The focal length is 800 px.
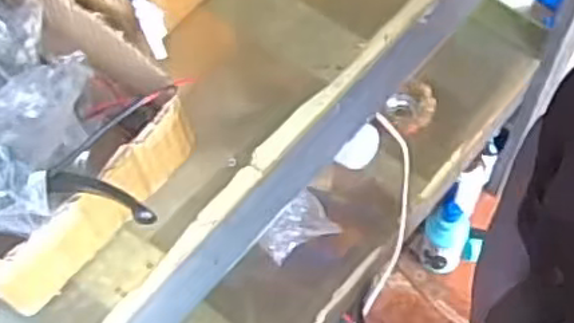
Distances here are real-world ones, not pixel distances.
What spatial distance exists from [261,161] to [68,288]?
13.6 centimetres

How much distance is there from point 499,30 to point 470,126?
0.15 meters

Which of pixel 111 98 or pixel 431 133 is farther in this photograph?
pixel 431 133

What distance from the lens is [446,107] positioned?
1.02 m

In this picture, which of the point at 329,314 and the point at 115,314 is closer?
the point at 115,314

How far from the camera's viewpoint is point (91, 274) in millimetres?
480

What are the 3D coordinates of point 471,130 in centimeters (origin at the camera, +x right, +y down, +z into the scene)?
(23.3, -3.9, 99.8)

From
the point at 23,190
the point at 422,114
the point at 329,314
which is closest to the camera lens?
the point at 23,190

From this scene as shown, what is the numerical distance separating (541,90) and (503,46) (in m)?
0.08

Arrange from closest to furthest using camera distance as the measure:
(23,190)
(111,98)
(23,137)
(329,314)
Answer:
(23,190)
(23,137)
(111,98)
(329,314)

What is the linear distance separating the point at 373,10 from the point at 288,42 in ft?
1.83

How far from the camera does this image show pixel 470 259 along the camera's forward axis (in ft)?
4.32

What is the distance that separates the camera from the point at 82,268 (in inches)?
18.91

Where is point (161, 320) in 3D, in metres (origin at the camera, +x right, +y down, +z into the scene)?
(-0.081, 0.104, 0.531)

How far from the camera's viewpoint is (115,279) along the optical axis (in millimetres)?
474

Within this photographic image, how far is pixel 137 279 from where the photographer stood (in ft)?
1.55

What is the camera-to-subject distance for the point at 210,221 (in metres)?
0.49

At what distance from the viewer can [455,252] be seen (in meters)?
1.25

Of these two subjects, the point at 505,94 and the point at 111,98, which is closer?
the point at 111,98

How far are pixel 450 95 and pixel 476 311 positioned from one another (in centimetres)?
36.1

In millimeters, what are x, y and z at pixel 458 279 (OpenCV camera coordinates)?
(280, 192, 1295)

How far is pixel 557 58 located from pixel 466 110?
0.13 metres

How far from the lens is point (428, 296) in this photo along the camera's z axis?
1281 millimetres
